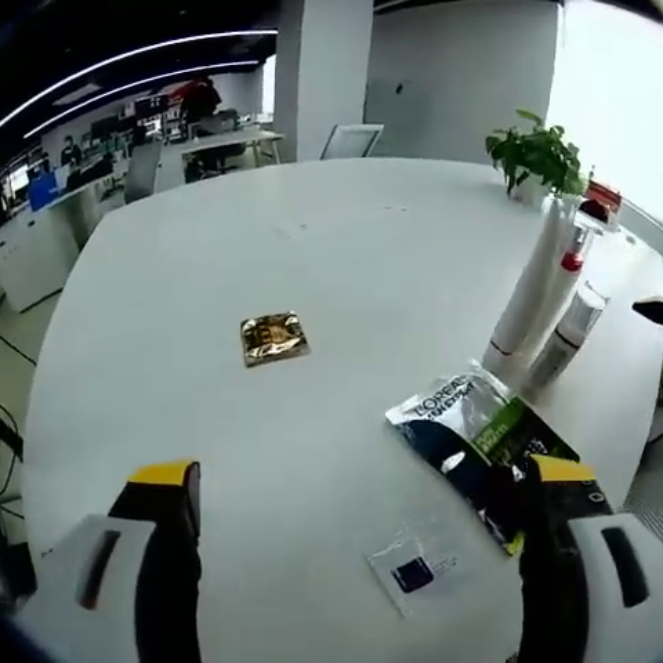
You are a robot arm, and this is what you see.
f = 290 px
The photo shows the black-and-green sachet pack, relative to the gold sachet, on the right.
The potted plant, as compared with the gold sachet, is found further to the right in the image.
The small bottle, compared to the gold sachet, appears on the right side in the image.
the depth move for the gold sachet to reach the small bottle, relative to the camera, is closer
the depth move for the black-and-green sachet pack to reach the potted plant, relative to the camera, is farther
